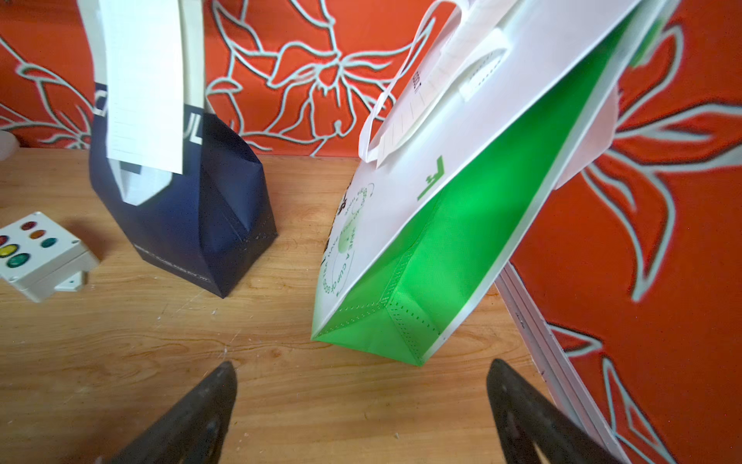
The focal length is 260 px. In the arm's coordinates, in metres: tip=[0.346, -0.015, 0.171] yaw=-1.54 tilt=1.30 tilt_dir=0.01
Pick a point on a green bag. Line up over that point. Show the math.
Green bag: at (462, 241)
Spot straight below the gripper: (342, 459)
Offset right in the picture ≈ 0.064 m
Offset up in the picture ≈ 0.082 m
Picture right, in the arm's axes = (cos(yaw), sin(yaw)) = (cos(-1.54), sin(-1.54)) = (0.031, -1.000)
Picture up, in the arm's axes = (-sin(yaw), cos(yaw)) = (1.000, 0.031)
Move = offset right * picture right + offset up * picture up = 0.064 * (0.031, -1.000) + 0.082 * (1.000, 0.031) = (0.084, -0.061) m
Goal = tip + move = (0.346, -0.015) + (0.084, -0.061) = (0.430, -0.076) m
Distance to move = sqrt(0.084^2 + (-0.061)^2) = 0.104 m
Lined up before the move (within 0.02 m)? 0.104 >= 0.02, so no
